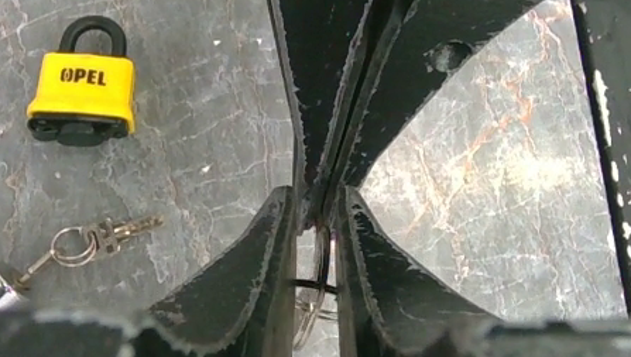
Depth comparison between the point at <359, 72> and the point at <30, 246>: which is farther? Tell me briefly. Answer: Probably the point at <30, 246>.
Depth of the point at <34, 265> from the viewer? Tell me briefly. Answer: Estimated at 0.288 m.
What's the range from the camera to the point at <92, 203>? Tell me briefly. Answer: 0.315 m.
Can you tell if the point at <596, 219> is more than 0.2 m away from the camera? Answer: yep
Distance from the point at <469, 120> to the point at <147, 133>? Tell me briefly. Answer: approx 0.178 m
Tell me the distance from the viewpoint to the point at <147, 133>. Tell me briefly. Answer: The point at <147, 133> sits about 0.325 m away.
